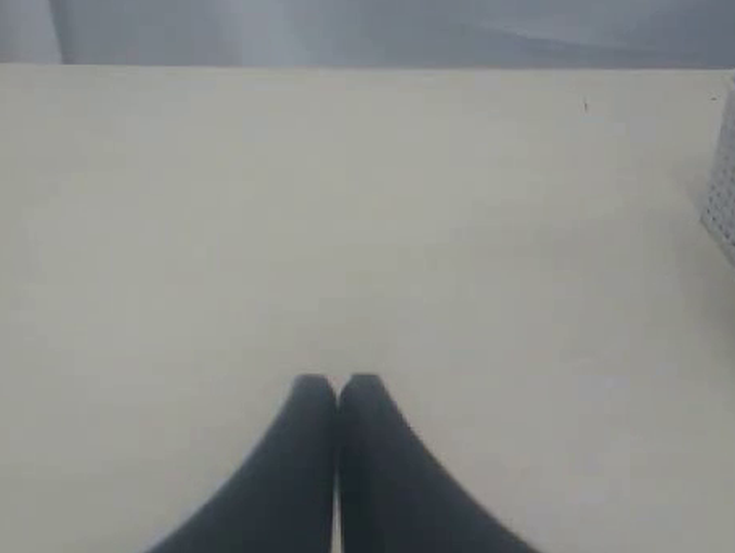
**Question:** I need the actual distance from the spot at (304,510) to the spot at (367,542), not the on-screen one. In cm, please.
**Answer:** Taking depth into account, the spot at (304,510) and the spot at (367,542) are 0.8 cm apart.

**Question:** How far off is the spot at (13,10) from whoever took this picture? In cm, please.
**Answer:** The distance between the lens and the spot at (13,10) is 74.2 cm.

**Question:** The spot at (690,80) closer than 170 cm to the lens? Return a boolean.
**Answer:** True

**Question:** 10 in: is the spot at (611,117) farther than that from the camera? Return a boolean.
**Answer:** True

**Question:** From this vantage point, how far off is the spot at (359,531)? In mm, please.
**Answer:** The spot at (359,531) appears at a camera distance of 78 mm.

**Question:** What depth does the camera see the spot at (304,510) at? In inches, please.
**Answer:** The spot at (304,510) is at a depth of 3.1 in.

